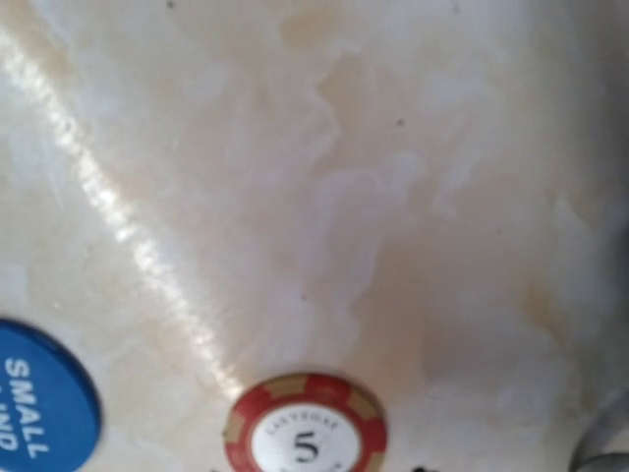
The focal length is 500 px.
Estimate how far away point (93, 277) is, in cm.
10.7
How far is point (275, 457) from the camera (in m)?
0.120
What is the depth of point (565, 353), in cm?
11.1
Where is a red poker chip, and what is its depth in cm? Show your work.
Position in the image: (298, 422)
Opposite edges: (227, 422), (384, 422)
Size in the image = 384 − 227 = 157 px
True size ≈ 3.8 cm
Distance = focal length × true size ÷ size in the image = 500 × 3.8 ÷ 157 = 12.1 cm
